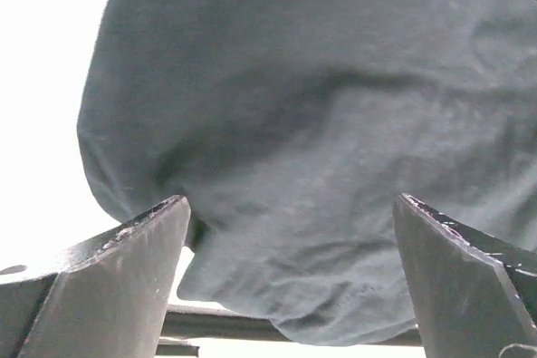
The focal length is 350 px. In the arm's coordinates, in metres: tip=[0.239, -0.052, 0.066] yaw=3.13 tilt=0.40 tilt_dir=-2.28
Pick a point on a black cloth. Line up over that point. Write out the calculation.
Black cloth: at (284, 83)
Where the gripper would land: (271, 158)
Error right in the image ≈ 0.009 m
Error up in the image ≈ 0.036 m
Image right, in the arm's axes = (cos(yaw), sin(yaw)) = (cos(3.13), sin(3.13)) = (-1.000, 0.012)
Image up, in the arm's axes = (-sin(yaw), cos(yaw)) = (-0.012, -1.000)
Move = error right × image right + error up × image up = 0.009 × (-1.000, 0.012) + 0.036 × (-0.012, -1.000) = (-0.009, -0.036) m
Target = tip + move = (0.239, -0.052) + (-0.009, -0.036) = (0.230, -0.088) m
Length of the move = √((-0.009)² + (-0.036)²) = 0.037 m
Lined up to begin with (within 0.02 m)? 0.037 ≥ 0.02, so no
